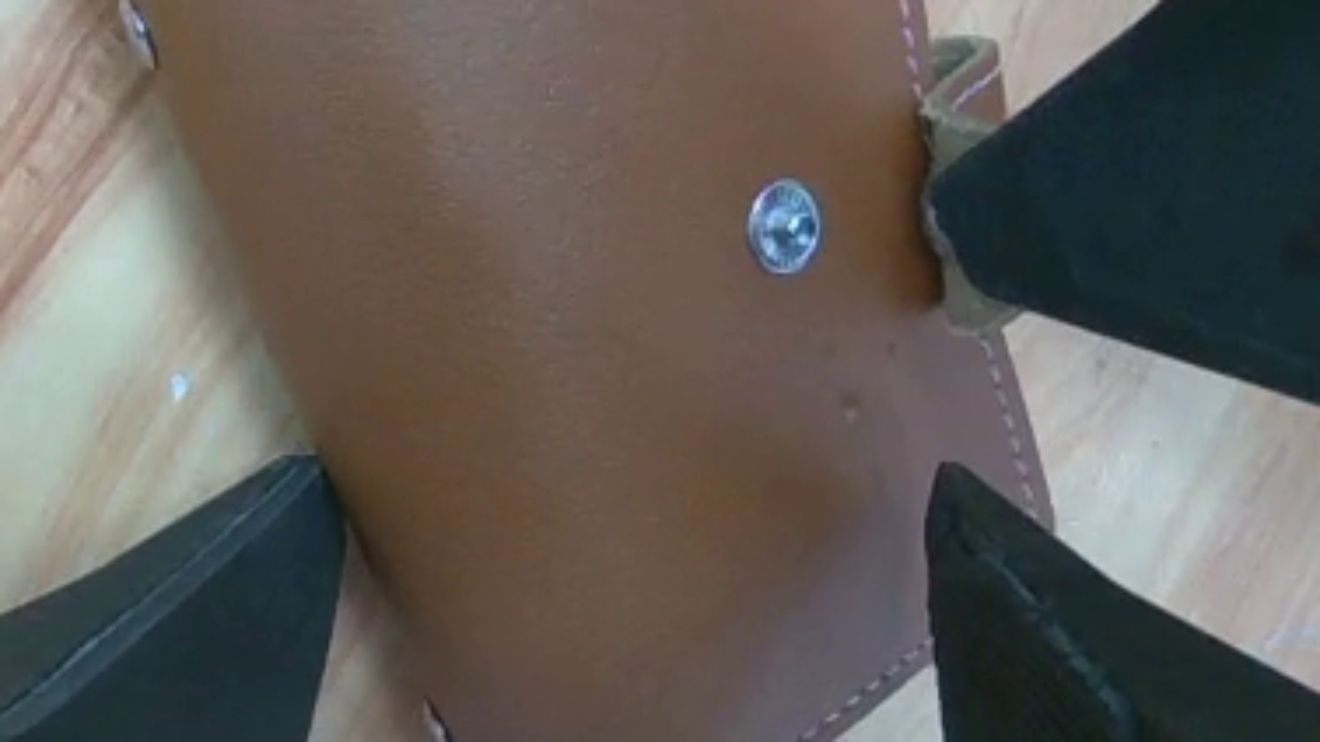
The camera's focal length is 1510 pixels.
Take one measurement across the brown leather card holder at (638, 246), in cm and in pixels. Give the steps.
Actual span ≈ 6.8 cm
Opposite edges: (287, 378), (923, 139)
Span in pixels = √((923 - 287)² + (378 - 139)²) = 679 px
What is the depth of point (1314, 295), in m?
0.117
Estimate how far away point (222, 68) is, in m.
0.129
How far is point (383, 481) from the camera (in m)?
0.141
